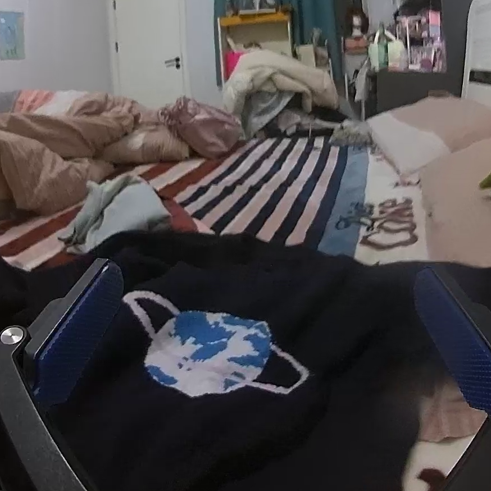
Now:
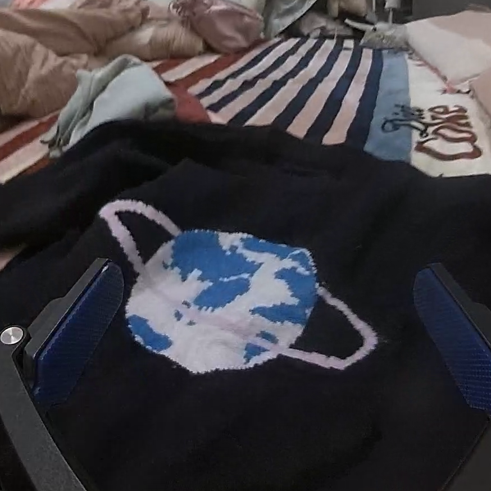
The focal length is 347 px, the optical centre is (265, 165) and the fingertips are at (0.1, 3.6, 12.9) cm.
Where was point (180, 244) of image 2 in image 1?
[179, 320]
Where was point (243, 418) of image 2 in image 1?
[223, 420]
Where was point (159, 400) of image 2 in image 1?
[167, 413]
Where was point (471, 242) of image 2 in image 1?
[396, 309]
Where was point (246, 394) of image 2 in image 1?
[225, 407]
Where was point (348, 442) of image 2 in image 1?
[289, 434]
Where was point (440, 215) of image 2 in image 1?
[366, 294]
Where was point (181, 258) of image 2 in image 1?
[180, 329]
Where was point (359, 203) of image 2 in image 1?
[306, 289]
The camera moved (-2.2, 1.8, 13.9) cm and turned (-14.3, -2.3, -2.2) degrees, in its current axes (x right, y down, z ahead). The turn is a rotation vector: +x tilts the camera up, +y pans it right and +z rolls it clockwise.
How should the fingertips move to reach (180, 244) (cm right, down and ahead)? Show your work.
In image 1: (179, 320)
Lens distortion: too large to triangulate
Depth by eye ~ 27.4 cm
Right of the camera ~ -7.0 cm
Down from the camera ~ 6.5 cm
From the fingertips = (right, down, depth) - fingertips = (-7.0, 6.5, 27.4) - (0.1, 3.6, 12.9) = (-7.1, 2.9, 14.5) cm
Between the fingers? no
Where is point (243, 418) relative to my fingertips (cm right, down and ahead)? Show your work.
In image 1: (223, 420)
Lens distortion: too large to triangulate
Depth by eye ~ 15.1 cm
Right of the camera ~ -1.2 cm
Down from the camera ~ 13.7 cm
From the fingertips = (right, down, depth) - fingertips = (-1.2, 13.7, 15.1) - (0.1, 3.6, 12.9) = (-1.3, 10.1, 2.2) cm
Between the fingers? no
